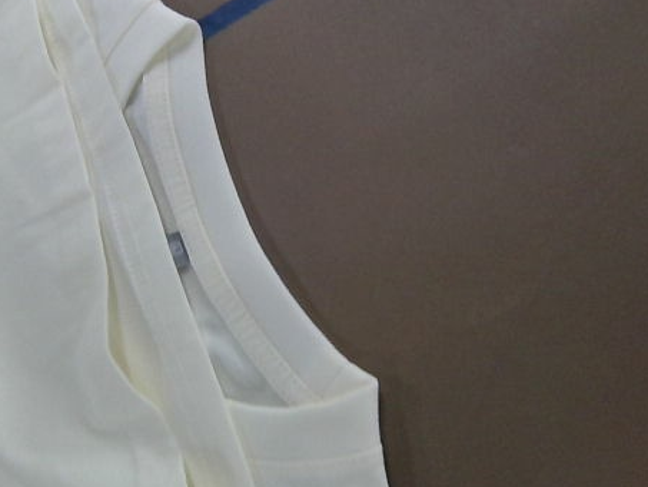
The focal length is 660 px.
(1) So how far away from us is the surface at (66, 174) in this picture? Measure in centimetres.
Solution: around 28.7 centimetres
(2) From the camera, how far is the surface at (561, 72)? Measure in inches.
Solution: around 9.5 inches
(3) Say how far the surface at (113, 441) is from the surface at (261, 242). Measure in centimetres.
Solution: around 10.1 centimetres
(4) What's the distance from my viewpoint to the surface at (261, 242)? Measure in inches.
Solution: around 10.4 inches
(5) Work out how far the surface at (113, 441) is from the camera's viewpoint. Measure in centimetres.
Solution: around 27.2 centimetres
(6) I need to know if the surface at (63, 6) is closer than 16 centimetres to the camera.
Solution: nope
